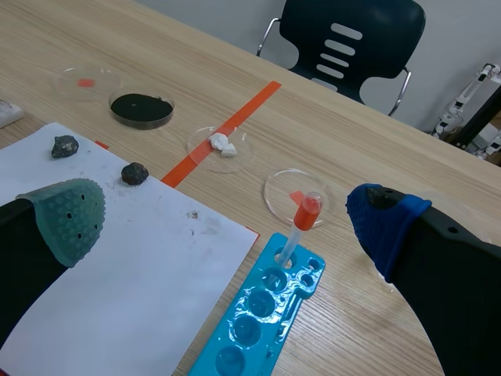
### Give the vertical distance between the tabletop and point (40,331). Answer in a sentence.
It's 0.0 cm up.

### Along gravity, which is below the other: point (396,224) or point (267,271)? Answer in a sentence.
It's point (267,271).

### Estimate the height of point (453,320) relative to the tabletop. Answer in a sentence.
It's 21.8 cm up.

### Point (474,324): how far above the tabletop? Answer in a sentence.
Its height is 22.3 cm.

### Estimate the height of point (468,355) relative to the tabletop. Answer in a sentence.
Its height is 21.7 cm.

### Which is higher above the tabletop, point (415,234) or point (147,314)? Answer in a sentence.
Point (415,234) is higher.

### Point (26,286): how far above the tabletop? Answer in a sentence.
Its height is 19.4 cm.

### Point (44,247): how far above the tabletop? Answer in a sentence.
It's 19.8 cm up.

